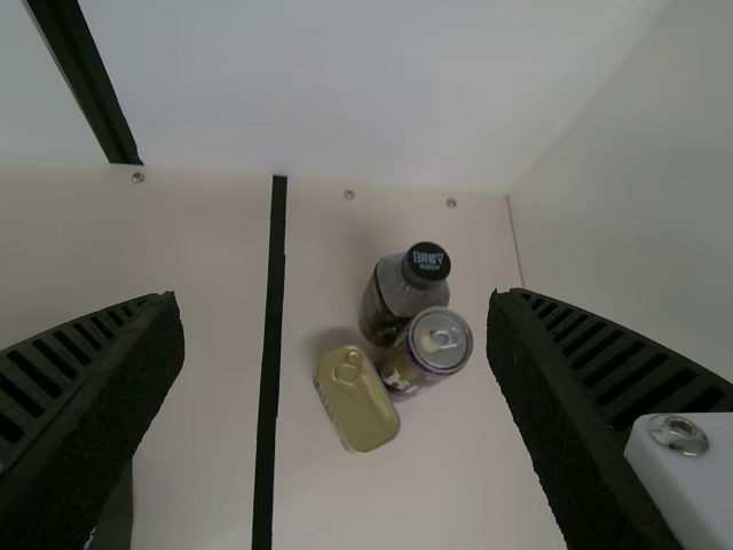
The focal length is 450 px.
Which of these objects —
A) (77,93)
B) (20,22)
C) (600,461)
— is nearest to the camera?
(600,461)

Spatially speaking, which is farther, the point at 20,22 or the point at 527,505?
the point at 527,505

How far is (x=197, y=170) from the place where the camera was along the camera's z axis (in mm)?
558

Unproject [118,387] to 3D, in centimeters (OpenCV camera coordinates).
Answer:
(-4.6, 2.1, 8.3)

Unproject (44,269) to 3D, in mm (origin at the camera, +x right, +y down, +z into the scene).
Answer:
(-344, -5, 474)

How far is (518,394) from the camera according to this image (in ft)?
0.312

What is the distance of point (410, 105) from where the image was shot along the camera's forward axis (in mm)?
477

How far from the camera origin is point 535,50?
42.0cm

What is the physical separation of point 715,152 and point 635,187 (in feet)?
0.256

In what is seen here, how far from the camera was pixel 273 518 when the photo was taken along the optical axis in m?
0.420

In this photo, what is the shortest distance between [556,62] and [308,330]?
1.217 ft

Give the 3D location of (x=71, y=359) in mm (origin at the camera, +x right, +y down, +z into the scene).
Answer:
(-55, 16, 83)

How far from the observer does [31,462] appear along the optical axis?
0.063m

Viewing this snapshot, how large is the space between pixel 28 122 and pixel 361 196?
377mm

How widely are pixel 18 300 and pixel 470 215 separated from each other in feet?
1.741

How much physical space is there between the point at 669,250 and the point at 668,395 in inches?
14.10

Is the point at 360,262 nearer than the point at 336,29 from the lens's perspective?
No

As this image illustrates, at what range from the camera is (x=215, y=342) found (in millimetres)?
477

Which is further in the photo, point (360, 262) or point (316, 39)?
point (360, 262)

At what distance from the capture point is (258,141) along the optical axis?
518mm

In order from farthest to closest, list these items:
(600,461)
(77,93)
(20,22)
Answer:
(77,93) → (20,22) → (600,461)

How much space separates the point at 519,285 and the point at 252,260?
0.336m

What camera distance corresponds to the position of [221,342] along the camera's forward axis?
478 mm
